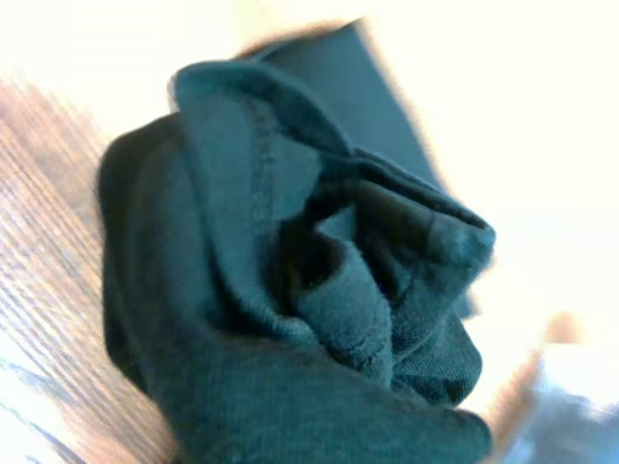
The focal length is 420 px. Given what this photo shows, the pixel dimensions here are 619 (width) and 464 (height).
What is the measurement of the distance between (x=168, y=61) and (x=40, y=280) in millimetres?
116

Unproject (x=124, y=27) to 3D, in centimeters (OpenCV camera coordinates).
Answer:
(-8.5, -9.4, 19.4)

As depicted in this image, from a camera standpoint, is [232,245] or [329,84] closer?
[232,245]

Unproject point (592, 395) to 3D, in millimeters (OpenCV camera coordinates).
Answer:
(260, 150, 373)

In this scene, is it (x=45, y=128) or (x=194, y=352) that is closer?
(x=194, y=352)

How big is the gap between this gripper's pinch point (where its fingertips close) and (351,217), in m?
0.039

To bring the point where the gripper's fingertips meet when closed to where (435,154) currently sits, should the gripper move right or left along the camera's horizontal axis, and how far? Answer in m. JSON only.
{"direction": "right", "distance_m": 0.093}

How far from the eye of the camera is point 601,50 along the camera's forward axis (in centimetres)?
43.0

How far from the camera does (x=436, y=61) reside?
312 millimetres

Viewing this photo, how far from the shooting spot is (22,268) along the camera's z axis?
0.175 metres

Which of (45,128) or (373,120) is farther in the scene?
(373,120)

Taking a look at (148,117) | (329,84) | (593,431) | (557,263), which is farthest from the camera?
(557,263)

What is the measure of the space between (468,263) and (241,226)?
5.3 centimetres

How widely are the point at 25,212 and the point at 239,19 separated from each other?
0.141 m

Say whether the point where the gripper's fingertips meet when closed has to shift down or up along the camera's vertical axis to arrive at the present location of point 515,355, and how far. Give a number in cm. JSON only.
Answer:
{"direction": "down", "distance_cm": 8.1}

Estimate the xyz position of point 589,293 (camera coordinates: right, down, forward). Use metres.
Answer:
(0.322, 0.070, 0.467)

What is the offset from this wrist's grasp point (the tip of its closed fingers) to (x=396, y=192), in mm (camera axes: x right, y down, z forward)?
(20, -44, 7)

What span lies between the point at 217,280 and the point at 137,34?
170 mm

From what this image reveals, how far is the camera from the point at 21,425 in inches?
6.94

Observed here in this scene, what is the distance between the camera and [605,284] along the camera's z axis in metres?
0.492

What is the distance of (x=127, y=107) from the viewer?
0.195 m

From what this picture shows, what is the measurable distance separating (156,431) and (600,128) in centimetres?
53.9

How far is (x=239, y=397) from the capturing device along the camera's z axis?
6.5 centimetres

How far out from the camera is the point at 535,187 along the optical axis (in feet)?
1.299

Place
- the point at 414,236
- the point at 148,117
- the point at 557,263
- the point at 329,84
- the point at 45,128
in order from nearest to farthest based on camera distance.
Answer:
1. the point at 414,236
2. the point at 45,128
3. the point at 148,117
4. the point at 329,84
5. the point at 557,263

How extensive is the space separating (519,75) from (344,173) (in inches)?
13.98

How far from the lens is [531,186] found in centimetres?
39.1
